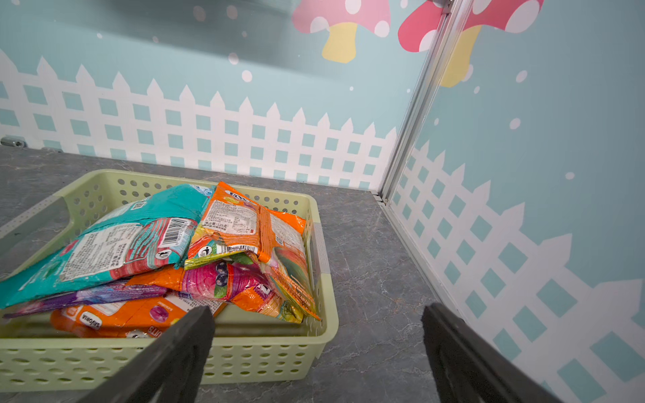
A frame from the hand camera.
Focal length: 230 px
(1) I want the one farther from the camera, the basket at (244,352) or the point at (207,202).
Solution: point at (207,202)
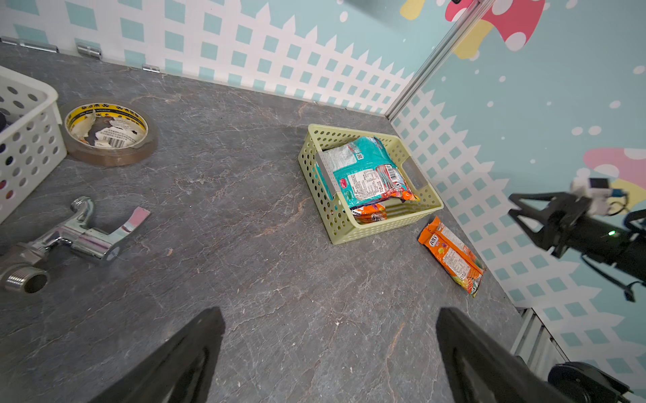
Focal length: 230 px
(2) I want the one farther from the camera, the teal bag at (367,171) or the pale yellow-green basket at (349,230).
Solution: teal bag
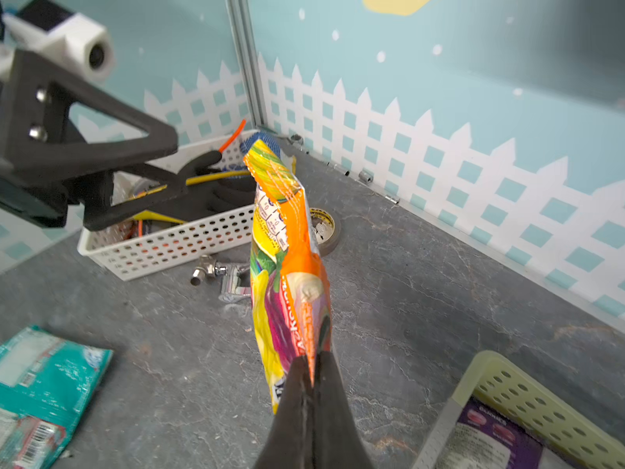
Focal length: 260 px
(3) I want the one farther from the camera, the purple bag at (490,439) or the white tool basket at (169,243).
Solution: white tool basket
